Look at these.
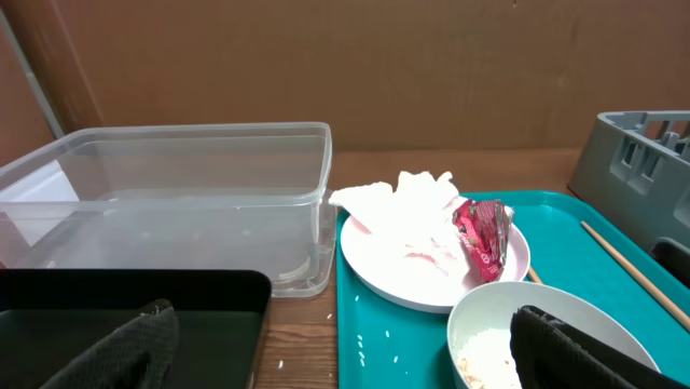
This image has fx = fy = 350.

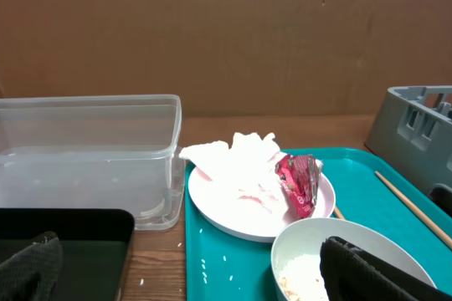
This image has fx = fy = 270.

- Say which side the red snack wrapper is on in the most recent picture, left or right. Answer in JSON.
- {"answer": "right"}
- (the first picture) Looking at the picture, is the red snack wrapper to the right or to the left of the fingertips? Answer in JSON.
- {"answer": "right"}
